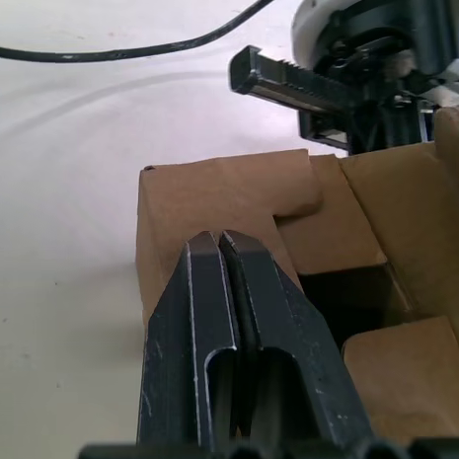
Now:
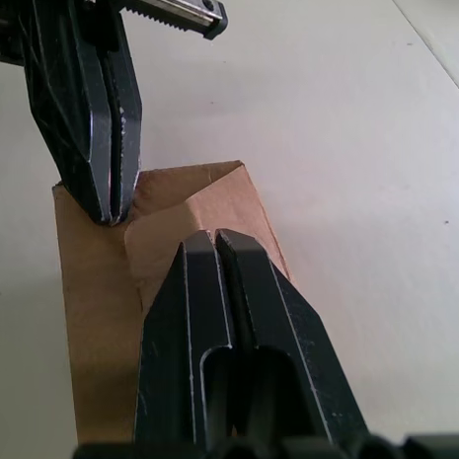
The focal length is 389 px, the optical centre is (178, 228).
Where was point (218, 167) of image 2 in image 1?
[324, 160]
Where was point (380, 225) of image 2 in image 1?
hidden
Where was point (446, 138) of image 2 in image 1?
out of view
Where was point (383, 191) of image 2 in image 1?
hidden
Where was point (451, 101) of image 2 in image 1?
out of view
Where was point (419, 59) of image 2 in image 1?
out of view
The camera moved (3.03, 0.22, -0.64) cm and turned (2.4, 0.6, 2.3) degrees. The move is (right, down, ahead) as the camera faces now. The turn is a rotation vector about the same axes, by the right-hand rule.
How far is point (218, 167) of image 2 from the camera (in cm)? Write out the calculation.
Same point in image 1: (324, 160)
Lens distortion: small
Without the rotation = (324, 160) rotated by (-2.4, -0.6, -2.3) degrees = (316, 171)
Shift in x = 316 - 218 = 98 px
Pixels from centre = 316 - 178 = 138 px
Depth = (focal length · move right - pixels from centre · move ahead) / shift = (389 · 3.03 - 138 · (-0.64)) / 98 = (1178.67 - (-88.32)) / 98 = 1266.99 / 98 = 12.9 cm
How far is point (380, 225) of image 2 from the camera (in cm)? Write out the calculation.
Same point in image 1: hidden, so can't triangulate
Depth by eye ≈ 19.9 cm
